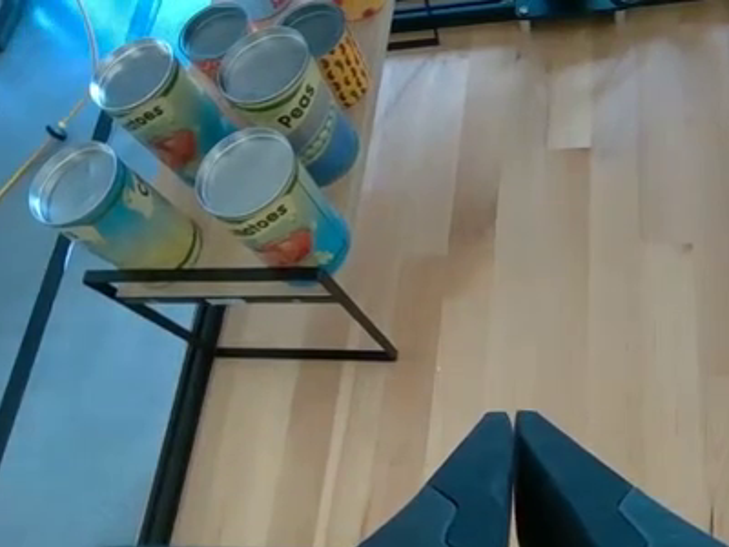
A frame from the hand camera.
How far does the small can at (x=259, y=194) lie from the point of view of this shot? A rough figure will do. 37cm
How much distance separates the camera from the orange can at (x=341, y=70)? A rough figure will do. 47cm
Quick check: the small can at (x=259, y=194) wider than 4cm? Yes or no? yes
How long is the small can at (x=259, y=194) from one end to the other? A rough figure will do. 11cm
